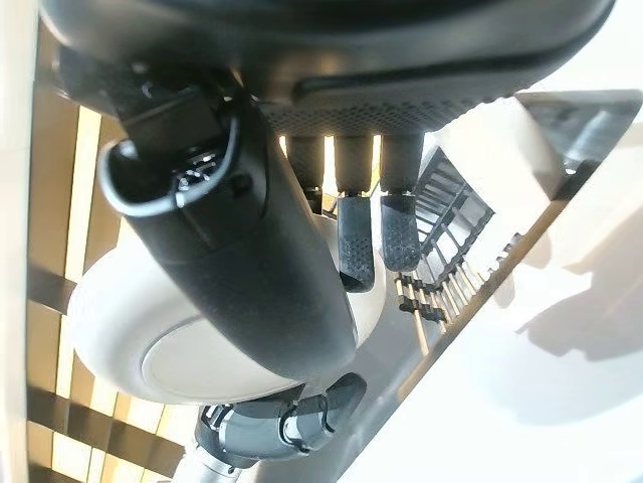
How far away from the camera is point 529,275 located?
0.501 ft

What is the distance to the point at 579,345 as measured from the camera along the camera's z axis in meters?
0.115

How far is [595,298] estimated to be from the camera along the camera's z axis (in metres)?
0.116

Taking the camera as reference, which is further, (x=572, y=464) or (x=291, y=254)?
(x=572, y=464)

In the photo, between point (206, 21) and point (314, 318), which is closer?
point (206, 21)

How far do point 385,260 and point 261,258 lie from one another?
0.091m

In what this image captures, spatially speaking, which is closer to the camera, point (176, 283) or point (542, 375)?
point (176, 283)

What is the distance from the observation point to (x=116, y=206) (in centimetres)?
5.1

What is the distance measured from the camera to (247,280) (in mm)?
61

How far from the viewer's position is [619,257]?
0.114m

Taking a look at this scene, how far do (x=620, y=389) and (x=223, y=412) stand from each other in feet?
0.876

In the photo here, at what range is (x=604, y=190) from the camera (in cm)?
13.3

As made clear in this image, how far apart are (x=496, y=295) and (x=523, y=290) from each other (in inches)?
0.68

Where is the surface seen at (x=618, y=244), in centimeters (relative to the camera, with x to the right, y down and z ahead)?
(11.4, -0.3, 11.6)

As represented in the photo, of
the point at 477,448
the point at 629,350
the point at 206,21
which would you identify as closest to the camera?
the point at 206,21

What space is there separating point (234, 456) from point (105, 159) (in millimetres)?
298

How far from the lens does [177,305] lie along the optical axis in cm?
15.1

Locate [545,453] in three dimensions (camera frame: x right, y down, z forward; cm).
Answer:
(8.3, 7.4, 11.2)

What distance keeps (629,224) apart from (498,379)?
0.084 metres

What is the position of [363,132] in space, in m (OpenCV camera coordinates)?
(0.012, -0.034, 0.087)

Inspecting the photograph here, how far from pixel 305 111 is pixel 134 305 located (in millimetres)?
129

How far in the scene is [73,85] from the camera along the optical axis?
46 millimetres

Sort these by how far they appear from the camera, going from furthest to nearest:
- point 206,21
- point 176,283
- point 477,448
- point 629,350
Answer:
point 477,448 → point 629,350 → point 176,283 → point 206,21
